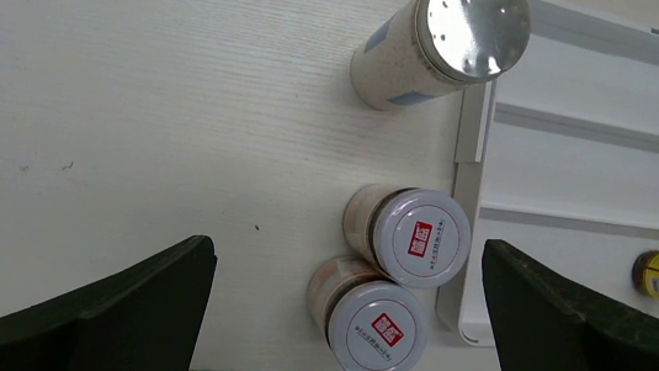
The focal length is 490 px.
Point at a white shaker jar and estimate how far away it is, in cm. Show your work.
Location: (461, 32)
Edge pixels: (411, 0), (467, 84)
Span in the image = √((467 − 411)² + (84 − 0)²) = 101 px
Actual span ≈ 5.1 cm
Distance from the camera = focal length × actual span / span in the image = 490 × 5.1 / 101 = 24.7 cm
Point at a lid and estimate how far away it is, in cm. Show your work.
Location: (378, 330)
Edge pixels: (335, 353), (422, 309)
Span in the image = √((422 − 335)² + (353 − 309)²) = 97 px
Actual span ≈ 5.9 cm
Distance from the camera = focal length × actual span / span in the image = 490 × 5.9 / 97 = 29.8 cm
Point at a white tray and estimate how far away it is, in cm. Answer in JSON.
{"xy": [606, 149], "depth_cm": 43.4}
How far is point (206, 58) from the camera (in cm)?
34.3
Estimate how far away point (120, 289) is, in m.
0.10
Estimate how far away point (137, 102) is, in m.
0.33
